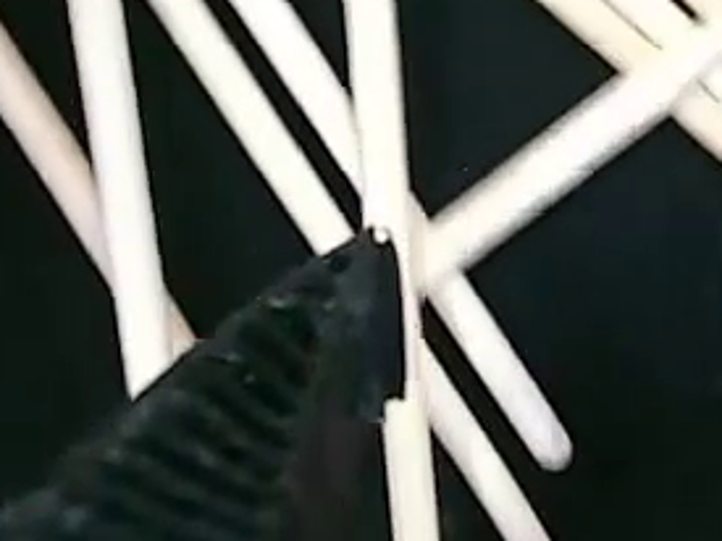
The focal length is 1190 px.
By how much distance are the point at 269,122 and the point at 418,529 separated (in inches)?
2.27

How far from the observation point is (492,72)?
0.507ft

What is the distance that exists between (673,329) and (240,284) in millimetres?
60

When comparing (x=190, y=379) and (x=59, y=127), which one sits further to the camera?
(x=59, y=127)

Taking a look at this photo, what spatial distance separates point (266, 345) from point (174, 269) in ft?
0.159

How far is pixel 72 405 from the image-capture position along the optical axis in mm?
170

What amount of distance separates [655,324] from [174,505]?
0.088 meters

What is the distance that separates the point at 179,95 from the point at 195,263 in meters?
0.023

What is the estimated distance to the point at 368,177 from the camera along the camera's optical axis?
0.492 ft

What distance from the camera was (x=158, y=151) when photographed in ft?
0.519

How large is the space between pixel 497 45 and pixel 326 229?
0.033 meters

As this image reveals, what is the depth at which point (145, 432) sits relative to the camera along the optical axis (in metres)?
0.106

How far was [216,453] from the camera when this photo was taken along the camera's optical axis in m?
0.104

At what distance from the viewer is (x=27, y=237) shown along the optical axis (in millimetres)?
162

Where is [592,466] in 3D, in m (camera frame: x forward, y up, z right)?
(0.173, -0.028, 0.033)

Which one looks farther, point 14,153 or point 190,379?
point 14,153

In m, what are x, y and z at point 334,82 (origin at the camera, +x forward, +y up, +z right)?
(0.154, 0.024, -0.004)

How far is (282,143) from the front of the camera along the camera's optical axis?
0.157 meters

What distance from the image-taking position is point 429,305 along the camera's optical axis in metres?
0.164

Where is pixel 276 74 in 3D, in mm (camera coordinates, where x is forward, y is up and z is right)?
(155, 25, -11)

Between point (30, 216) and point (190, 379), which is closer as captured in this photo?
point (190, 379)
